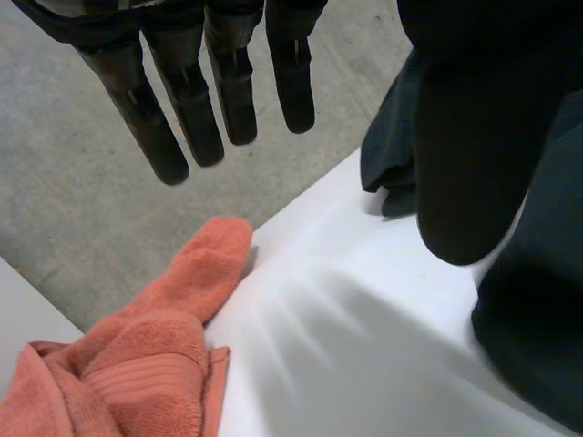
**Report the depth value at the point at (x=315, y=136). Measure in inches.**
Roughly 23.0 in.

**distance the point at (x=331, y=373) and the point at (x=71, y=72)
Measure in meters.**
Roughly 0.516 m.

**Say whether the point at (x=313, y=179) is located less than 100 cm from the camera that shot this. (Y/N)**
Y.

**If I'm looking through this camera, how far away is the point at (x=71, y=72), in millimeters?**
Roughly 478 mm.

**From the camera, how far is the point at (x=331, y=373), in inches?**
Roughly 7.3 in.

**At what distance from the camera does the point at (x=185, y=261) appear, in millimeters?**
Roughly 364 mm.

